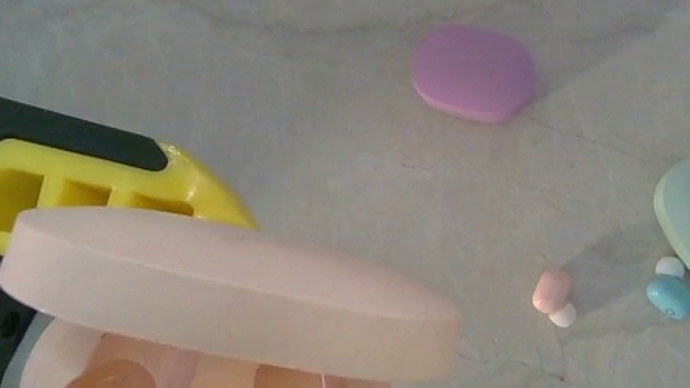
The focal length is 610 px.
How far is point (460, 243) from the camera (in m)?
0.302
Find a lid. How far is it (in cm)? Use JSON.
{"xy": [181, 281], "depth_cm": 6.5}
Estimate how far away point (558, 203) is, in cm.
29.7
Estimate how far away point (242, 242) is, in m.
0.082
